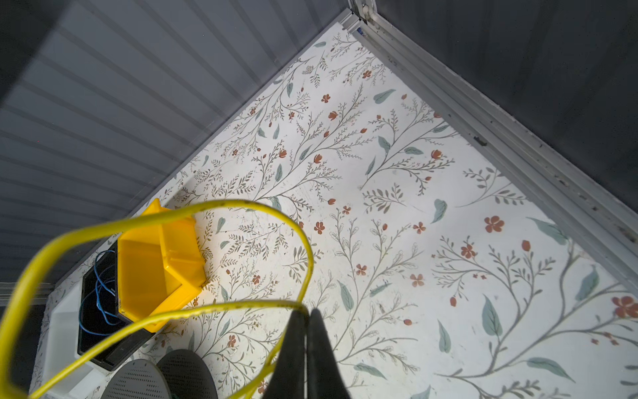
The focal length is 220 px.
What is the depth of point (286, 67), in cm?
46.9
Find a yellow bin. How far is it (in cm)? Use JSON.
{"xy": [154, 250], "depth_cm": 46.9}
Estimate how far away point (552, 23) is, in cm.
18.6
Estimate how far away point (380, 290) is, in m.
0.26
